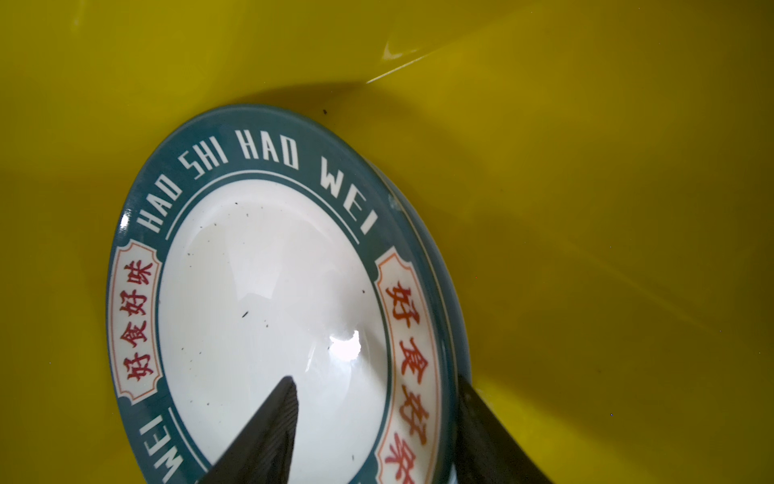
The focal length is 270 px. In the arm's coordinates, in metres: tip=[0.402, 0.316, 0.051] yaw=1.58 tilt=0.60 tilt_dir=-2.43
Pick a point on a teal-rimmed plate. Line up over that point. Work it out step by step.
Teal-rimmed plate: pixel (268, 301)
Where the gripper would land: (384, 369)
Gap right in the picture ≈ -0.065 m
Gap up in the picture ≈ 0.019 m
Picture right, in the arm's axes = (cos(yaw), sin(yaw)) = (cos(1.58), sin(1.58)) = (-0.009, 1.000)
Picture up, in the arm's axes = (-sin(yaw), cos(yaw)) = (-1.000, -0.009)
Move = gap right × picture right + gap up × picture up = -0.065 × (-0.009, 1.000) + 0.019 × (-1.000, -0.009) = (-0.018, -0.065) m
Target = tip + move = (0.402, 0.316) + (-0.018, -0.065) = (0.384, 0.251) m
Distance to move = √((-0.018)² + (-0.065)²) = 0.067 m
Lined up already (within 0.02 m)? 0.067 ≥ 0.02, so no
